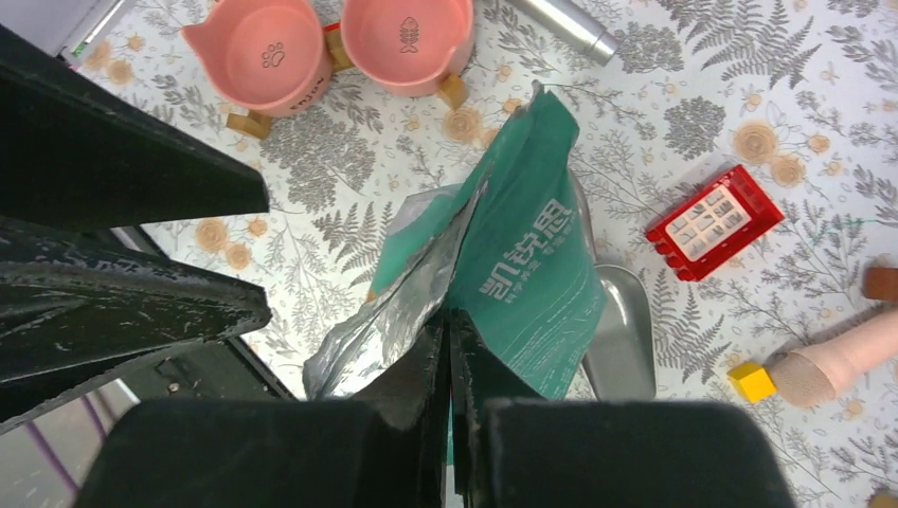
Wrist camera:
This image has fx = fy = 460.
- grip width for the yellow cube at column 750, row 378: 3.0cm
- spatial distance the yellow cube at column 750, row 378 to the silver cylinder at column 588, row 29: 36.2cm
